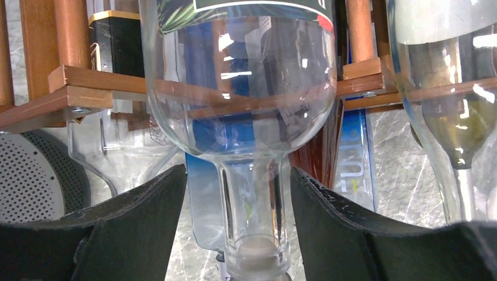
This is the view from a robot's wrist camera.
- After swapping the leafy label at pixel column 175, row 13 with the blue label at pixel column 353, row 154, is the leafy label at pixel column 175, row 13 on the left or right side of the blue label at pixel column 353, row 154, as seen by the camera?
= right
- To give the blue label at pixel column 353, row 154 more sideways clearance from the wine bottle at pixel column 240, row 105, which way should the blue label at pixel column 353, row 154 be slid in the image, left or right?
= right
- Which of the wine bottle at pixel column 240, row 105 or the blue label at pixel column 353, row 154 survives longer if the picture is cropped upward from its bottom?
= the wine bottle
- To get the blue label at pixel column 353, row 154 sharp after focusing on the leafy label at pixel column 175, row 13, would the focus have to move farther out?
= yes
